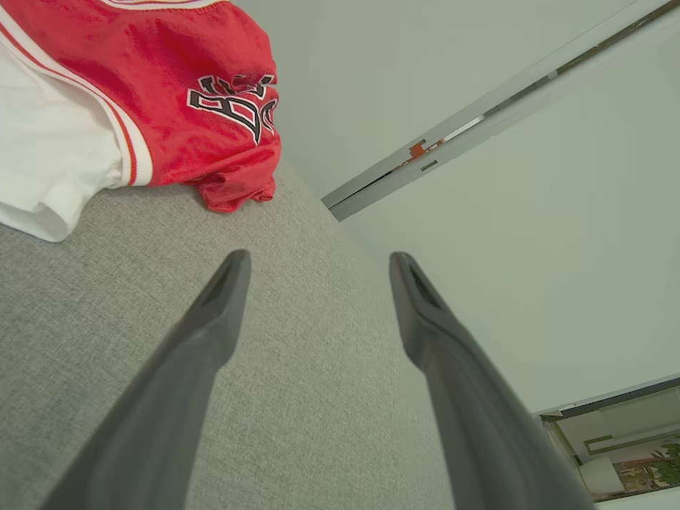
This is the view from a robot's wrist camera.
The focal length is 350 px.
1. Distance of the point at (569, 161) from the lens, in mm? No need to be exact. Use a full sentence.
The camera sees the point at (569, 161) at a depth of 710mm.
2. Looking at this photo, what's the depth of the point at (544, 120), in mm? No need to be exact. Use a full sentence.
Along the camera's viewing axis, the point at (544, 120) is 665mm out.
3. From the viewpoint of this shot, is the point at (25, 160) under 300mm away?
yes
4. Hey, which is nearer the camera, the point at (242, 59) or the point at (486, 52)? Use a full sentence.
Of the point at (486, 52) and the point at (242, 59), the one nearer the lens is the point at (242, 59).
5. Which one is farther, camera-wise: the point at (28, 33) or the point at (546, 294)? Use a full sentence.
When the point at (28, 33) and the point at (546, 294) are compared by camera distance, the farther is the point at (546, 294).
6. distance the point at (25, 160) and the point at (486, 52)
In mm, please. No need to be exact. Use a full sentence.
The Euclidean distance from the point at (25, 160) to the point at (486, 52) measures 681mm.
